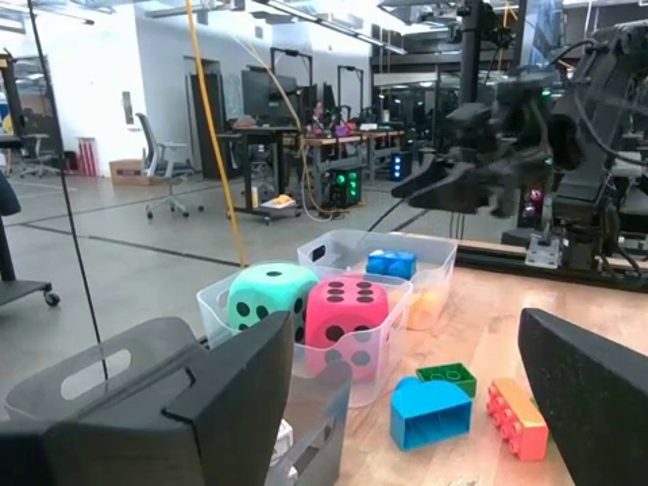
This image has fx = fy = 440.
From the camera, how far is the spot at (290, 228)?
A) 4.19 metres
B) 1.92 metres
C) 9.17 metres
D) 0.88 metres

A

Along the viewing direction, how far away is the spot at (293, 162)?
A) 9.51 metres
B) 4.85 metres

B

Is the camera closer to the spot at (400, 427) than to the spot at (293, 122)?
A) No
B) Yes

B

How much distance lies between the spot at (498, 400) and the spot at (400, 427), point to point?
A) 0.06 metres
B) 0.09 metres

B

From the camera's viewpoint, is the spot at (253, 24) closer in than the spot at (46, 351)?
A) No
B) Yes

A

